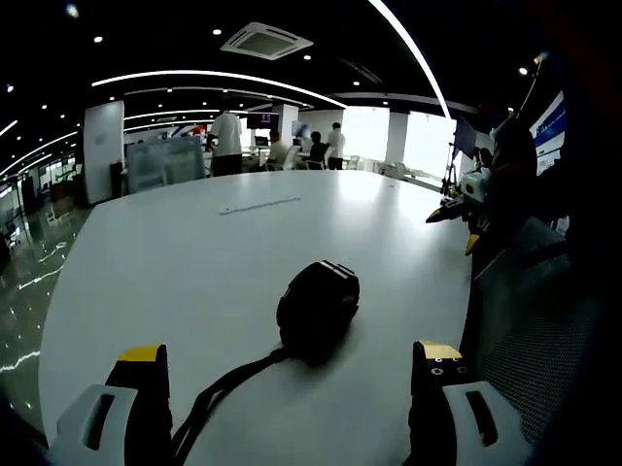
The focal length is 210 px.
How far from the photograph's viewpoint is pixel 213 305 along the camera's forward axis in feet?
0.74

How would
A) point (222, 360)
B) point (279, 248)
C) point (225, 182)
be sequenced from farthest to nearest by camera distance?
1. point (225, 182)
2. point (279, 248)
3. point (222, 360)

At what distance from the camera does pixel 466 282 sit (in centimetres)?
29.4

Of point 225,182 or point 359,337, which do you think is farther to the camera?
point 225,182

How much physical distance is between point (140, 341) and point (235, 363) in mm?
117

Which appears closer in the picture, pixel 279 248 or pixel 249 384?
pixel 249 384

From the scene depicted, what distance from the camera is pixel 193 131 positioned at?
5079 mm

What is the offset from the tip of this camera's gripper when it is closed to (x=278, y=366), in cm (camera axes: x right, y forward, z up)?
(-2.5, 5.3, -5.6)

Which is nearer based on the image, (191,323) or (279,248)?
(191,323)

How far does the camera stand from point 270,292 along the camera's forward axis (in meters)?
0.26

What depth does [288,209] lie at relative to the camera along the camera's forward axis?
0.54 metres

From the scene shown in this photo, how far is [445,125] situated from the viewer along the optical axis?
4033mm

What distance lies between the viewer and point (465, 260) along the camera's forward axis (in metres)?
0.36

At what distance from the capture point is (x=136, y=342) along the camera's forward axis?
0.15 m

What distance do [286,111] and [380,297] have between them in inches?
295.40

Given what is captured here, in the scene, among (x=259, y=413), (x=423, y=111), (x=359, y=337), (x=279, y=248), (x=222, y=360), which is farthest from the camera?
(x=423, y=111)

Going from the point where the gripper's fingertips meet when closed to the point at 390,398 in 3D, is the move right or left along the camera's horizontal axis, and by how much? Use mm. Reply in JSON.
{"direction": "right", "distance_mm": 78}

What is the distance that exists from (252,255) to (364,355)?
8.99 inches

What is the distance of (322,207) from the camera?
1.880ft

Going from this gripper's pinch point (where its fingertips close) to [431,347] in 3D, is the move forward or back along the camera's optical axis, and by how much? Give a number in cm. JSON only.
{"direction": "back", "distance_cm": 2.9}

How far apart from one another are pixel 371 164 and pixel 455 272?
5904mm

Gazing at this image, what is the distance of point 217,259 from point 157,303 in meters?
0.12

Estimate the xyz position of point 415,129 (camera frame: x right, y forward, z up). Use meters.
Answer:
(3.416, 4.767, 3.465)

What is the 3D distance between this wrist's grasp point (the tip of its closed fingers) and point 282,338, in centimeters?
7.8

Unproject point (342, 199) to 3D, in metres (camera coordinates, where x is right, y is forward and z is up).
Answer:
(0.137, 0.667, 0.152)

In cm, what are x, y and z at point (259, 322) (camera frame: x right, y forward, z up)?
(-4.7, 21.3, -8.6)

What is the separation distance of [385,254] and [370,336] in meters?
0.20
